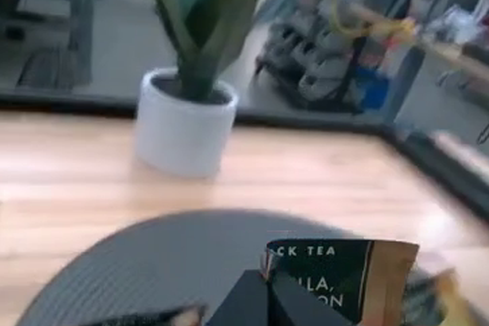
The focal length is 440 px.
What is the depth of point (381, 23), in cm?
233.9
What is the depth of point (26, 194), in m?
0.350
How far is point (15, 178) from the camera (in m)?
0.362
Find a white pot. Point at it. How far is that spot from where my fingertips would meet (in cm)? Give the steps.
Where the fingertips would meet: at (267, 294), depth ≈ 11.0 cm
White pot: at (183, 128), depth ≈ 39.6 cm
Ahead = object depth − fingertip depth = 39.6 − 11.0 = 28.6 cm
Right of the fingertips ≈ -4.9 cm
Down from the fingertips ≈ -10.0 cm
Straight-line distance = √(ahead² + right² + down²) = √(28.6² + (-4.9)² + (-10.0)²) = 30.7 cm
